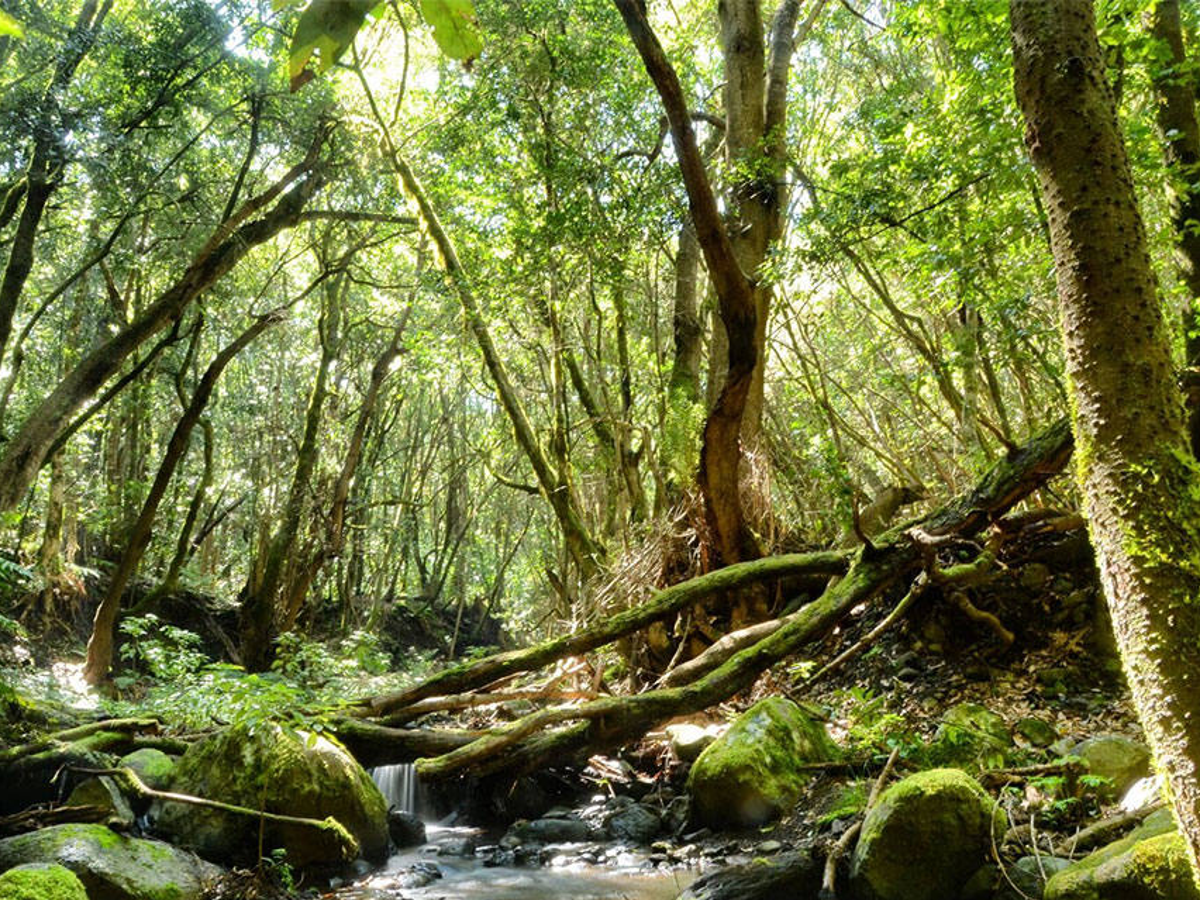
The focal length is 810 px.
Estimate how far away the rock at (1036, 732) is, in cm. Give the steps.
Endpoints: (1018, 719), (1054, 743)
True span ≈ 29.7 cm
Apparent span = sqrt((1054 - 1018)^2 + (743 - 719)^2) = 43 px
Distance from the camera = focal length * true span / apparent span = 810 * 29.7 / 43 = 559.5 cm
